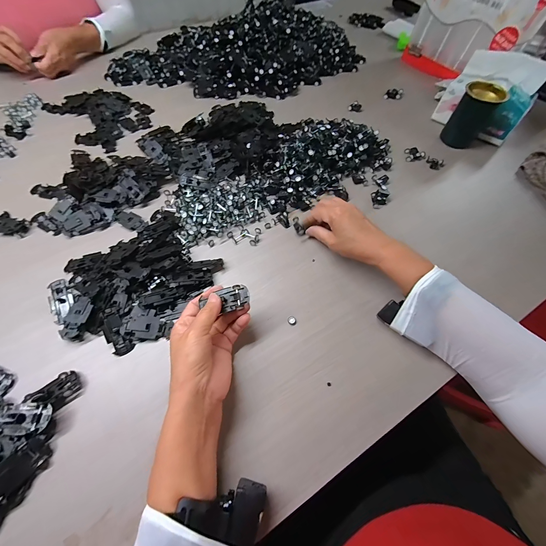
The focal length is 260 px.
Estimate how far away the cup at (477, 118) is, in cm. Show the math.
Opposite edges: (494, 83), (445, 144)
Actual size ≈ 16.5 cm
Size in the image = sqrt((494 - 445)^2 + (144 - 83)^2) = 78 px
Depth = focal length * actual size / size in the image = 260 * 16.5 / 78 = 55.0 cm
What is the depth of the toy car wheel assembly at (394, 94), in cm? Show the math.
Opposite edges: (384, 93), (403, 94)
Actual size ≈ 4.8 cm
Size in the image = sqrt((403 - 384)^2 + (94 - 93)^2) = 19 px
Depth = focal length * actual size / size in the image = 260 * 4.8 / 19 = 65.7 cm
